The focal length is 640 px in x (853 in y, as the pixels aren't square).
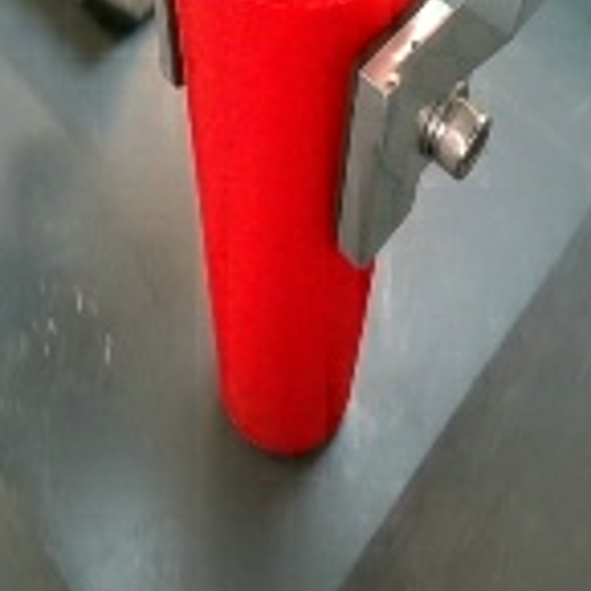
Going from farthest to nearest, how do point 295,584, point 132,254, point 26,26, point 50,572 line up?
point 26,26 > point 132,254 > point 295,584 > point 50,572

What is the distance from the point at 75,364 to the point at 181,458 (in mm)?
51

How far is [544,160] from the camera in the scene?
0.296m

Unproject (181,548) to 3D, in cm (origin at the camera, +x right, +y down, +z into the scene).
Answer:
(-4.0, 6.6, 22.2)

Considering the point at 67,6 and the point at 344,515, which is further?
the point at 67,6

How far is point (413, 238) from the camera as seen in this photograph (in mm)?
276

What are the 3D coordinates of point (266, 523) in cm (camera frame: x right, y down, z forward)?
(-1.0, 6.0, 22.8)

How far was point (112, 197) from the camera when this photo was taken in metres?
0.275

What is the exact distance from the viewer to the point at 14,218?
0.879 feet

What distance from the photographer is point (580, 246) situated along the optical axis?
0.263m

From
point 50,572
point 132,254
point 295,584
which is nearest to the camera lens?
point 50,572

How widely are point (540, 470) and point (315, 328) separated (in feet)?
0.254

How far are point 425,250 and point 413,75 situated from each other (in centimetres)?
16.8

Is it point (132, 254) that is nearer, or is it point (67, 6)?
point (132, 254)

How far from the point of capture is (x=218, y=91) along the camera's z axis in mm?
127

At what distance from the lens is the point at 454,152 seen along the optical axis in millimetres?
114

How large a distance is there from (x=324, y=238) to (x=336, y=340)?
4.2 centimetres

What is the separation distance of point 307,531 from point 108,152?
153 mm

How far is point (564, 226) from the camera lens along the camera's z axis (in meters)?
0.284

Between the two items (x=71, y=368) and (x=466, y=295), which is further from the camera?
(x=466, y=295)

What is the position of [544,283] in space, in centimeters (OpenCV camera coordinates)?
(9.9, -0.4, 26.1)

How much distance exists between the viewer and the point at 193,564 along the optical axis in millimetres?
221

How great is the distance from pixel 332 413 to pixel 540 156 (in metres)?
0.146
